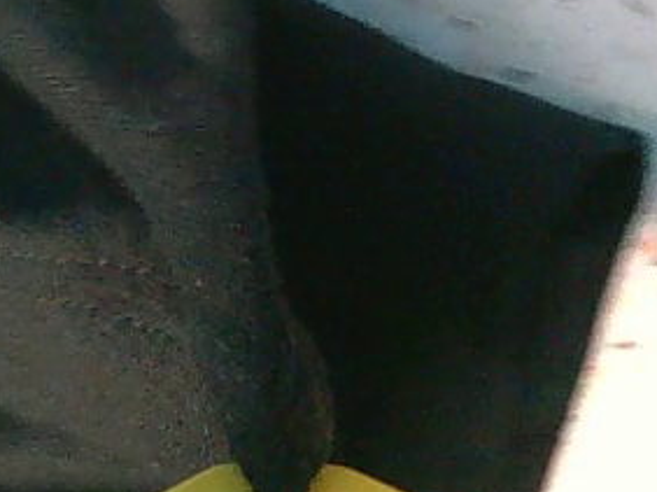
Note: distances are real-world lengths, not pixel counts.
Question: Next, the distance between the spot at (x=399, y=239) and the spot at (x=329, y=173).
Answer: 15 mm

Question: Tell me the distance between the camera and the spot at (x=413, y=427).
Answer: 139 mm

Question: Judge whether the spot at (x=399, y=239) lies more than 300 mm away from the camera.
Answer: No

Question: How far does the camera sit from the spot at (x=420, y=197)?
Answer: 133 mm

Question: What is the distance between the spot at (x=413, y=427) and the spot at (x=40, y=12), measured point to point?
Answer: 91 mm

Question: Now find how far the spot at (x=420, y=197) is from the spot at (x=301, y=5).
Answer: 37 mm

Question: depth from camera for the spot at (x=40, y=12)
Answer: 150 mm

